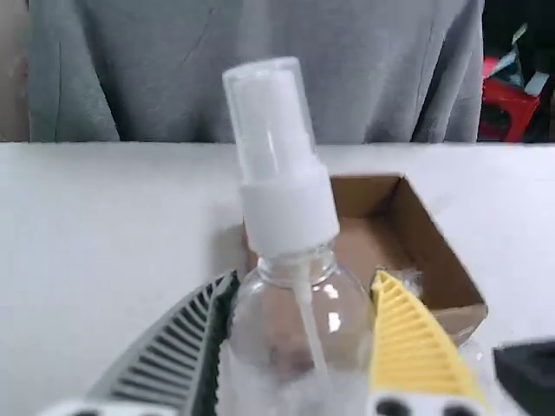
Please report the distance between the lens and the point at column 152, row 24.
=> about 43.8 centimetres
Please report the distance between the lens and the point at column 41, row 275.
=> about 33.0 centimetres
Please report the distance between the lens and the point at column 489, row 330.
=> about 33.7 centimetres
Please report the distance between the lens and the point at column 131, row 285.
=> about 32.8 centimetres
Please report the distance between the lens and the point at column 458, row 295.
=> about 32.2 centimetres
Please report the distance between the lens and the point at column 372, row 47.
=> about 48.1 centimetres
